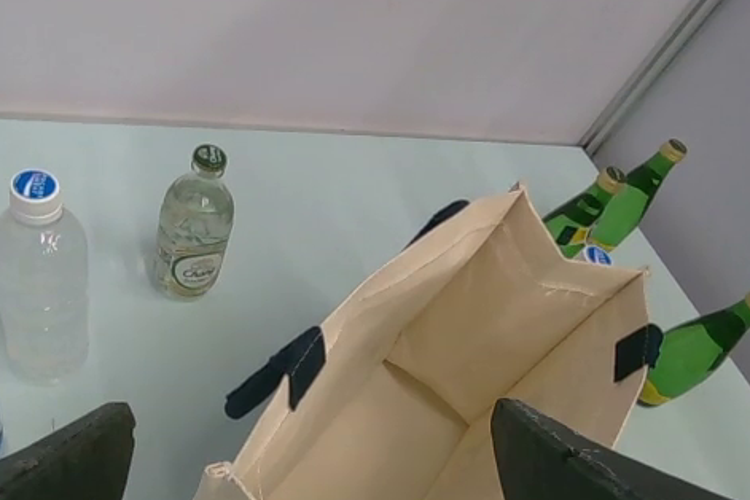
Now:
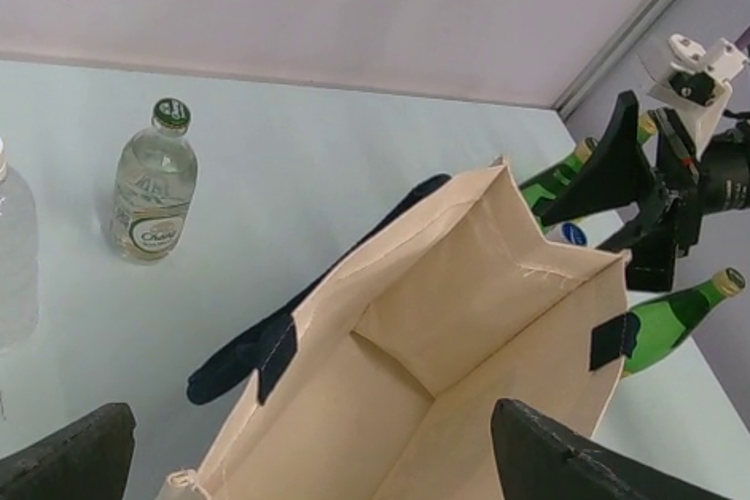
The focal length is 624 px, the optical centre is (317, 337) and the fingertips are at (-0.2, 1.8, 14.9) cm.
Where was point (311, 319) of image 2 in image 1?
[339, 333]
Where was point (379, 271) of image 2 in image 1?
[404, 293]
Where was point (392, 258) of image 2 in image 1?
[416, 280]
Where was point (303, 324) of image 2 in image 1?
[331, 336]
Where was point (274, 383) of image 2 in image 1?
[304, 391]
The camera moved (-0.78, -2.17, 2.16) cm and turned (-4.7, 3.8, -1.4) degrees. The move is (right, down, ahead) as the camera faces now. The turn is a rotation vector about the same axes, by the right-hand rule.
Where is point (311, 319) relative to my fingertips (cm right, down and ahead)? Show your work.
Match in image 1: (339, 333)
Lens distortion: small
Without the rotation = (339, 333) rotated by (4.7, -3.8, 1.4) degrees = (298, 282)
Parallax in y = 282 - 319 = -37 px
Pixels from centre = 282 - 337 = -55 px
Depth = (focal length * move down - pixels from centre * move ahead) / parallax = (624 * (-2.17) - (-55) * 2.16) / (-37) = (-1354.08 - (-118.8)) / (-37) = -1235.28 / (-37) = 33.4 cm
Right of the camera = (x - centre x) * depth / focal length = (311 - 317) * 33.4 / 624 = -0.3 cm
Down from the camera = (y - centre y) * depth / focal length = (319 - 337) * 33.4 / 624 = -1.0 cm
Offset = (right, down, depth) - fingertips = (-0.3, -1.0, 33.4) - (-0.2, 1.8, 14.9) = (-0.1, -2.8, 18.5) cm
Is that point where the fingertips would close? no
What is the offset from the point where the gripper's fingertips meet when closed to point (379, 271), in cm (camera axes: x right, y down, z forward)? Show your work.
Match in image 1: (404, 293)
Lens distortion: small
Without the rotation = (404, 293) rotated by (4.7, -3.8, 1.4) degrees = (364, 243)
Parallax in y = 243 - 271 = -28 px
Pixels from centre = 243 - 337 = -94 px
Depth = (focal length * move down - pixels from centre * move ahead) / parallax = (624 * (-2.17) - (-94) * 2.16) / (-28) = (-1354.08 - (-203.04)) / (-28) = -1151.04 / (-28) = 41.1 cm
Right of the camera = (x - centre x) * depth / focal length = (379 - 317) * 41.1 / 624 = 4.1 cm
Down from the camera = (y - centre y) * depth / focal length = (271 - 337) * 41.1 / 624 = -4.3 cm
Offset = (right, down, depth) - fingertips = (4.1, -4.3, 41.1) - (-0.2, 1.8, 14.9) = (4.3, -6.1, 26.2) cm
Is that point where the fingertips would close? no
